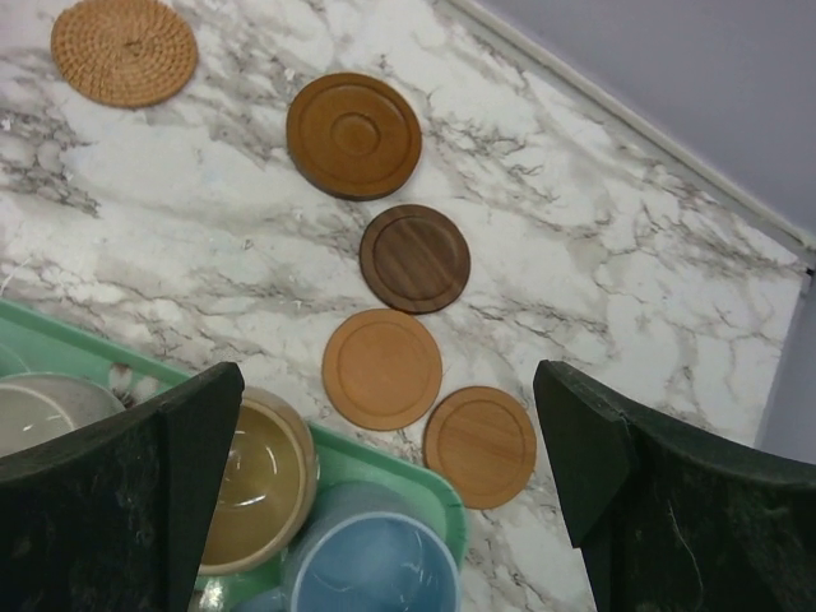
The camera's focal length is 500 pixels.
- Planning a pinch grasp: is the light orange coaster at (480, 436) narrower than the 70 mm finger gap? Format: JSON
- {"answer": false}
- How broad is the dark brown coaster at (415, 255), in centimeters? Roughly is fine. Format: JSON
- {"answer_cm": 9}
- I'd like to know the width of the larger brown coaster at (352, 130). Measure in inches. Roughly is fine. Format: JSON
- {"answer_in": 4}
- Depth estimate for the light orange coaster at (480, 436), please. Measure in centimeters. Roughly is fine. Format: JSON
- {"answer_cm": 38}
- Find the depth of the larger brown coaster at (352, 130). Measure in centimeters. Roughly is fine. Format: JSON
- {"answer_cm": 41}
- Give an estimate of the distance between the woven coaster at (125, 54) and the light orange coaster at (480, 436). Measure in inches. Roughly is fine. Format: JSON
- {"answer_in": 16}
